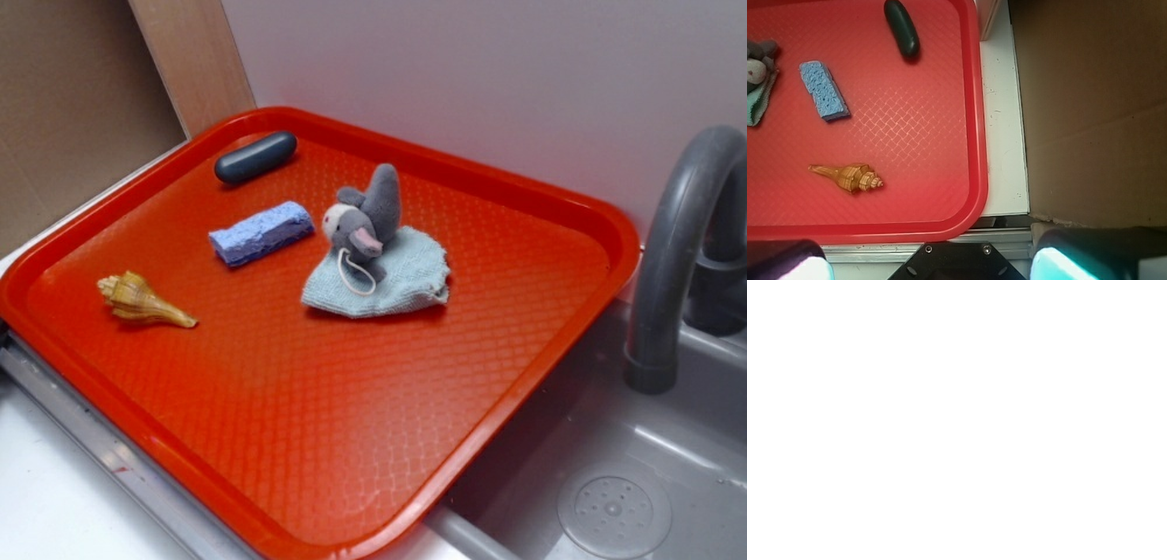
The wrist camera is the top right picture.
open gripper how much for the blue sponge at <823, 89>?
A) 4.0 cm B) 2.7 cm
B) 2.7 cm
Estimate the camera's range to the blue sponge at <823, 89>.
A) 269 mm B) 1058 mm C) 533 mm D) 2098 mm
A) 269 mm
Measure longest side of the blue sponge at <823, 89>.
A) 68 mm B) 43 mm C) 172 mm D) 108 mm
A) 68 mm
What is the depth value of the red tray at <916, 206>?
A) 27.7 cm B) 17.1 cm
A) 27.7 cm
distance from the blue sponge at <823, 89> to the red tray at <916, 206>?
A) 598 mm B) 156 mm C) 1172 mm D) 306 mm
B) 156 mm
